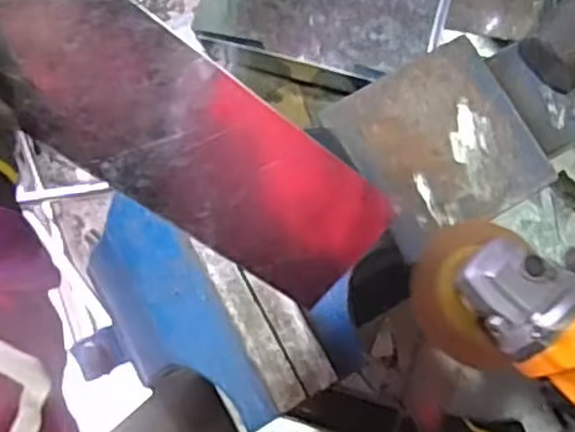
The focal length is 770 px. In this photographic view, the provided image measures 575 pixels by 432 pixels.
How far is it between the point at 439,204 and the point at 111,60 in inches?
12.33

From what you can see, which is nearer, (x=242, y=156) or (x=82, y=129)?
(x=82, y=129)

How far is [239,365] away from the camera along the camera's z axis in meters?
0.582

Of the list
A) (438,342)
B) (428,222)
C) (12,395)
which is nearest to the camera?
(12,395)

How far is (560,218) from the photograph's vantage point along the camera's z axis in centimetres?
81.0

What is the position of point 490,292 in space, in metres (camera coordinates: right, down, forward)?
(0.130, 0.048, 0.495)

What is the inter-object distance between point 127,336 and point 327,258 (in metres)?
0.214

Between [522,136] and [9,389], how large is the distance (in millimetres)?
459

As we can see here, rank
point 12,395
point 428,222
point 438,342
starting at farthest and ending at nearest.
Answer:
1. point 428,222
2. point 438,342
3. point 12,395

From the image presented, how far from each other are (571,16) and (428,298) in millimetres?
266

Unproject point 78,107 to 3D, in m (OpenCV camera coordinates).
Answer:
(-0.120, -0.063, 0.448)

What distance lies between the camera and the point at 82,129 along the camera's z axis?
1.494 ft

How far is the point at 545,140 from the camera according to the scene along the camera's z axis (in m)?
0.663

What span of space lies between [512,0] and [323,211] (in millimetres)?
459

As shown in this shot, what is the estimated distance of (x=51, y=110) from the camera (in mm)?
445

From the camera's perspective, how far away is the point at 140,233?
1.960ft

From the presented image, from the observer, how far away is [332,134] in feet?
2.117

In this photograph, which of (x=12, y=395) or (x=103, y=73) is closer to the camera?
(x=12, y=395)

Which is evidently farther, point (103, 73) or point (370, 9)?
point (370, 9)

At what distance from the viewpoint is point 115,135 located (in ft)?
1.515

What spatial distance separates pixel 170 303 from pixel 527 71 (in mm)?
365

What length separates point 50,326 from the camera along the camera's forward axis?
36.9 centimetres

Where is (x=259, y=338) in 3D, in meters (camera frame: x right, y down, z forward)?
(-0.019, 0.084, 0.553)
